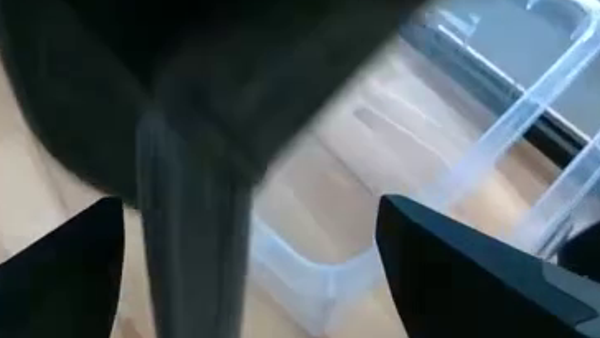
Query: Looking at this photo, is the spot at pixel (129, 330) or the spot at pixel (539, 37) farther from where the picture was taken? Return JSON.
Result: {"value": "spot at pixel (539, 37)"}
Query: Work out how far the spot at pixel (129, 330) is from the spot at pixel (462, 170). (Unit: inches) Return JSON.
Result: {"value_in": 11.1}
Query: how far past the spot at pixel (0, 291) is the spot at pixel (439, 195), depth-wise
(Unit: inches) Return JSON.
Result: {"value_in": 14.6}
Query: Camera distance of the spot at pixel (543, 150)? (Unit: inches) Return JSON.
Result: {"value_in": 18.0}
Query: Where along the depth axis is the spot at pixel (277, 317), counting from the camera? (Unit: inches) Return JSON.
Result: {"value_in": 15.2}
